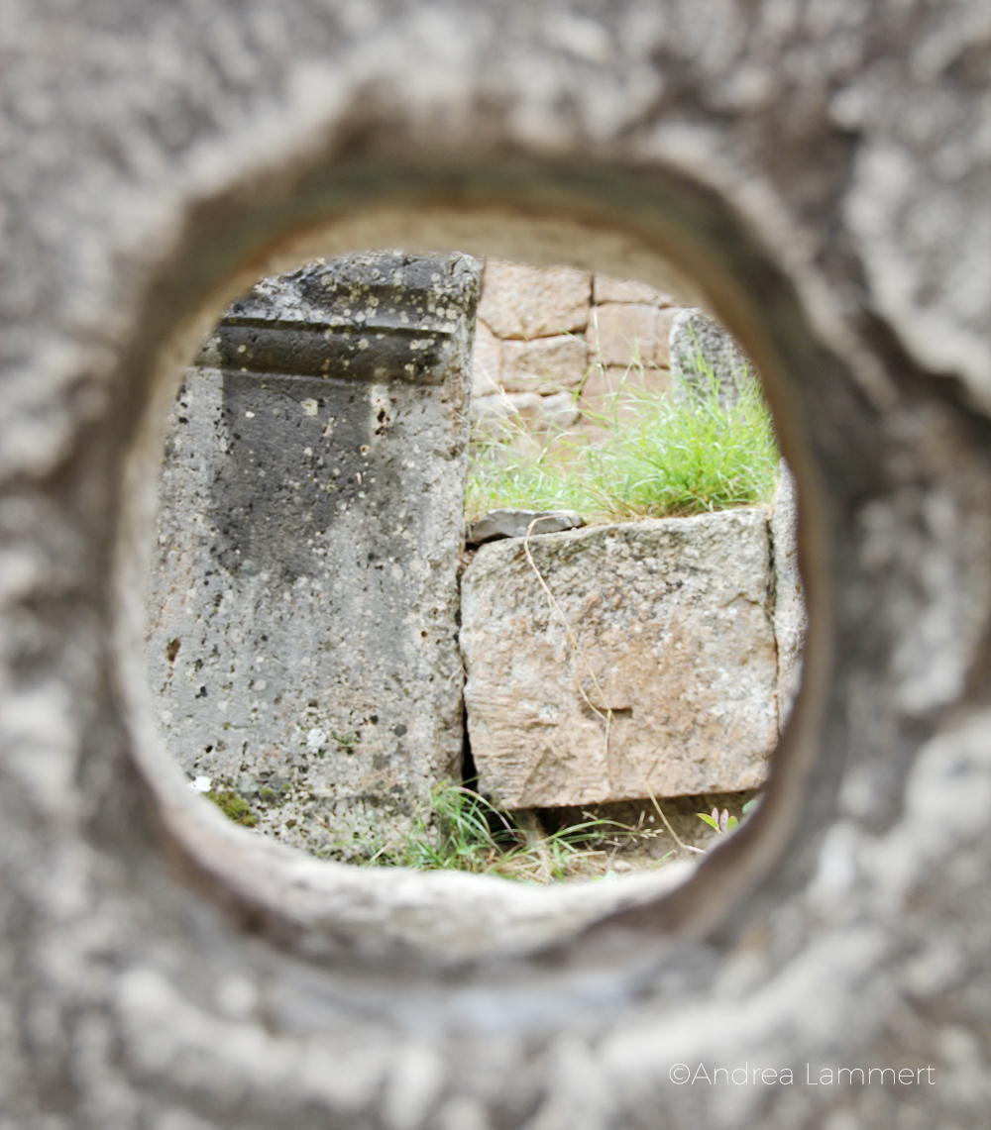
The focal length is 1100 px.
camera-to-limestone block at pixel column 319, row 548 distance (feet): 5.3
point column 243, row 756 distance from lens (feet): 5.2
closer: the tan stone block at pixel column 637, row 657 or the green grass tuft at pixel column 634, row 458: tan stone block
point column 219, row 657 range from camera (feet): 5.2
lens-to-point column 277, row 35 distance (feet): 2.4
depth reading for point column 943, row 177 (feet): 2.4
